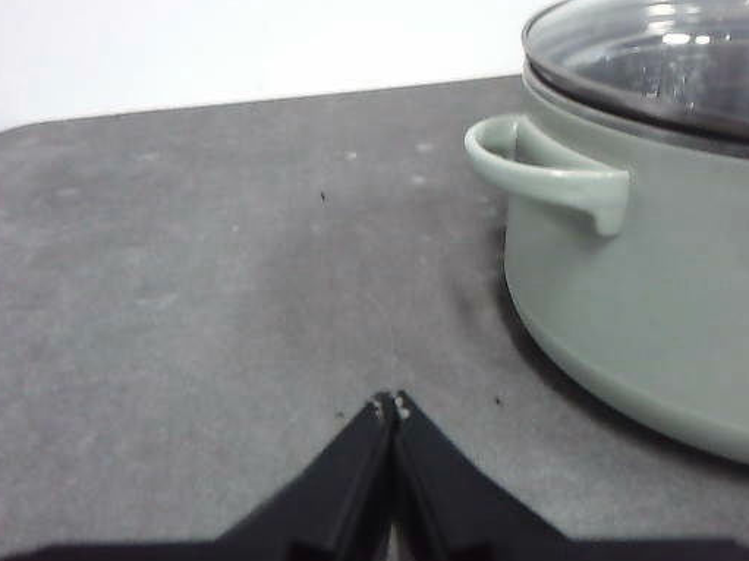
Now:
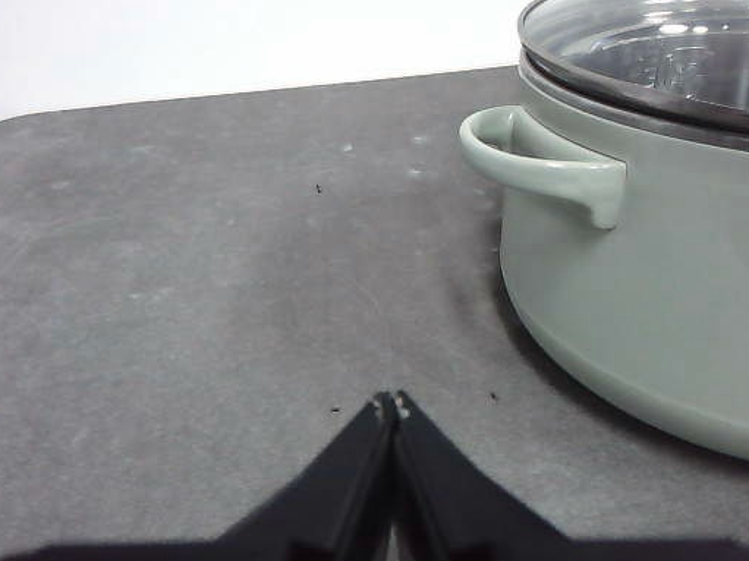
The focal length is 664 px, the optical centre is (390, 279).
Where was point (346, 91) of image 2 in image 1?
[350, 100]
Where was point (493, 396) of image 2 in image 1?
[497, 401]
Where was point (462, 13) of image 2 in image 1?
[465, 23]
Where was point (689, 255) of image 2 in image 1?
[692, 262]
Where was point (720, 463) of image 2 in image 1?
[723, 469]
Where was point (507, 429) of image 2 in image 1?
[512, 435]
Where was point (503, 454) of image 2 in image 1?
[507, 460]
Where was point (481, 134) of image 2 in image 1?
[485, 142]
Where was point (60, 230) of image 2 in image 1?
[67, 237]
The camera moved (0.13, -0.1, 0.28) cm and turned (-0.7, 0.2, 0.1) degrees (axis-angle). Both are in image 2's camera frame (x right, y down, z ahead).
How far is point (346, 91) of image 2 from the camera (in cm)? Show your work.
Same point in image 1: (350, 100)
Lens distortion: small
Without the rotation = (350, 100) rotated by (0.7, -0.2, -0.1) degrees = (347, 91)
Parallax in x = 347 − 346 = 1 px, too small to triangulate
Depth ≈ 73.3 cm
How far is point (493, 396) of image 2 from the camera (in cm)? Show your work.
Same point in image 1: (497, 401)
Lens distortion: small
Without the rotation = (497, 401) rotated by (0.7, -0.2, -0.1) degrees = (495, 392)
Parallax in y = 392 − 396 = -4 px, too small to triangulate
Depth ≈ 30.3 cm
